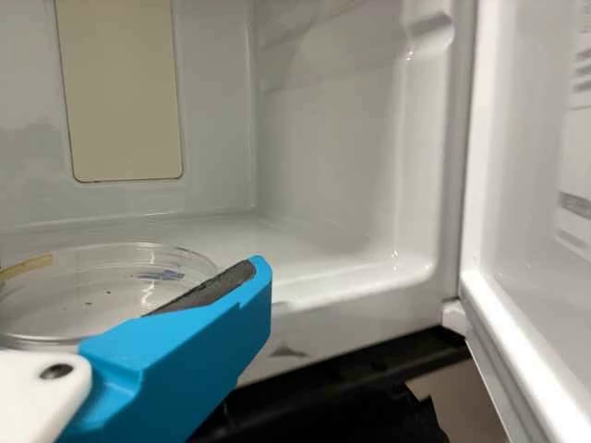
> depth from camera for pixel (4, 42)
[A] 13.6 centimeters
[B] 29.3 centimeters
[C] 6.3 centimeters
B
